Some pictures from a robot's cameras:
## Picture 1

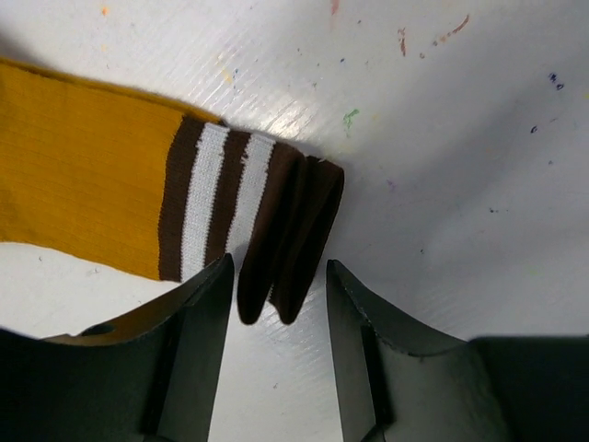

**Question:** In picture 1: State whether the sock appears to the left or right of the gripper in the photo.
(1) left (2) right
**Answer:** 1

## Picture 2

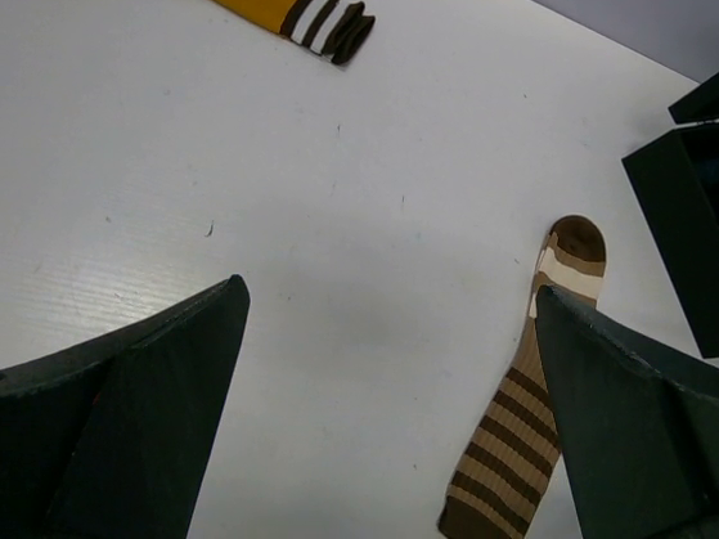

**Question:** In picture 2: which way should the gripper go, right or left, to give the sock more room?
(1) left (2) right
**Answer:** 1

